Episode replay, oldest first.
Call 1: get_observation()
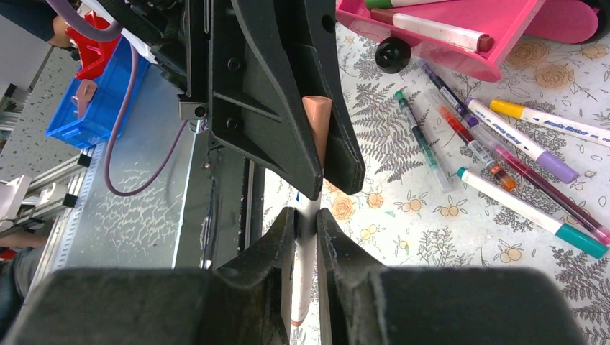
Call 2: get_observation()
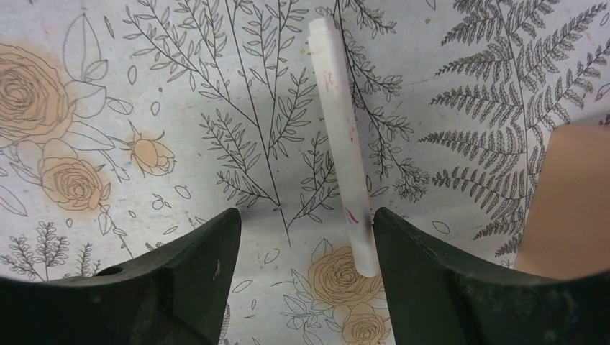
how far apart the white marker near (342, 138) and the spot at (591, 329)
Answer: 10.4 centimetres
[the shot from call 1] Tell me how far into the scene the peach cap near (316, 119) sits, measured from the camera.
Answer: 12.3 centimetres
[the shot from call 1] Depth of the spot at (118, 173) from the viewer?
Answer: 66.8 centimetres
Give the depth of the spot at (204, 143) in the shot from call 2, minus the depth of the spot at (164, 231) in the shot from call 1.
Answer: -36.6 centimetres
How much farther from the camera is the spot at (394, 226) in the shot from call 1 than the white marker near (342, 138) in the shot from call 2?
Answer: 18.9 centimetres
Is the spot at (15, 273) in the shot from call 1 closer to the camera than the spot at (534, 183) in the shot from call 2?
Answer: No
